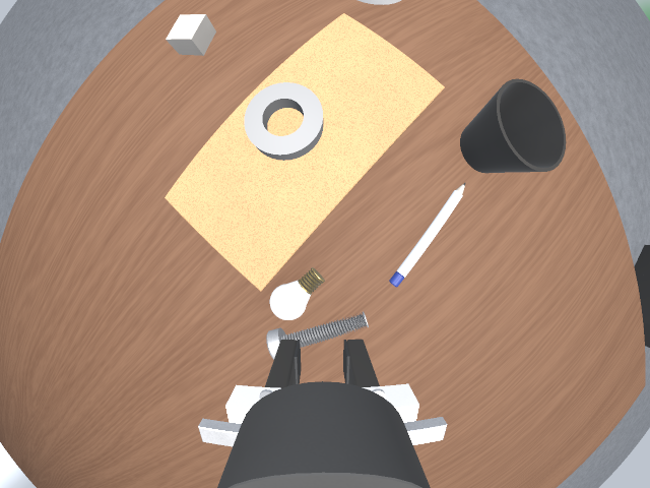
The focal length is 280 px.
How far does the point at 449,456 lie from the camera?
0.271 meters

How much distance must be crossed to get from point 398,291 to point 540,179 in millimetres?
212

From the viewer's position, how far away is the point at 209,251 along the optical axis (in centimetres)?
25.2

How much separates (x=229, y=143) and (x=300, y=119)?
0.207 feet

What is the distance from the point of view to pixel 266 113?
201 mm

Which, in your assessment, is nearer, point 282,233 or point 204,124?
point 282,233

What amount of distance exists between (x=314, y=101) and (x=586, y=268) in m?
0.385

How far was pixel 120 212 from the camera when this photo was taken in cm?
25.0

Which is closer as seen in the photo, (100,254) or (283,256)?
(283,256)

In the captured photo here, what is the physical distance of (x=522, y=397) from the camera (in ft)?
0.867

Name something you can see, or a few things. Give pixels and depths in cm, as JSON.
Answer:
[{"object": "bulb", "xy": [295, 296], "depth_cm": 22.6}, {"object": "cube", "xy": [191, 35], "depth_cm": 20.1}, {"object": "cup", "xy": [522, 127], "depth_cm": 20.0}, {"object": "pen", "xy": [428, 237], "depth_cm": 24.0}, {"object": "box", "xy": [302, 190], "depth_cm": 21.7}, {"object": "bolt", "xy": [316, 332], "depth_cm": 23.8}]

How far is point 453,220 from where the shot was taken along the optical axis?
24.8 cm

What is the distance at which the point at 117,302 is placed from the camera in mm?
258

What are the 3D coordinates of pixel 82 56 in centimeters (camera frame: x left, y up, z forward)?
(136.6, 105.6, 87.5)

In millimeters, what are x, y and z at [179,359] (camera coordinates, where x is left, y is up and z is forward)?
(162, -128, 262)

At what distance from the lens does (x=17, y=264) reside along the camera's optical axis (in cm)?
25.8

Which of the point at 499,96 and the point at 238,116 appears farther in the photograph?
the point at 238,116

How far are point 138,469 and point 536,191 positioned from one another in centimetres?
70.6
